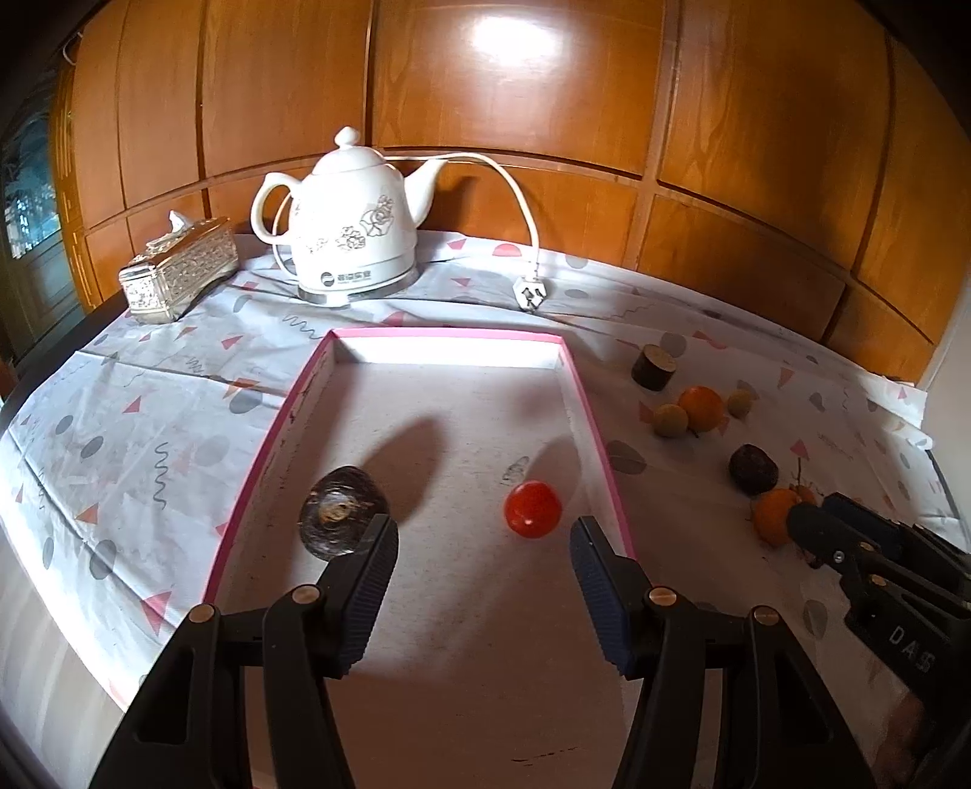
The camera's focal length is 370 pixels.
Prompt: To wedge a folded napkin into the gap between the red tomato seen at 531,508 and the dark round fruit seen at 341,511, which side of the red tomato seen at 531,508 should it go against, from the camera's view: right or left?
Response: Left.

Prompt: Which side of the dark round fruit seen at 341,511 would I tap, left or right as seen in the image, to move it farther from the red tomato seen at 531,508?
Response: Right.

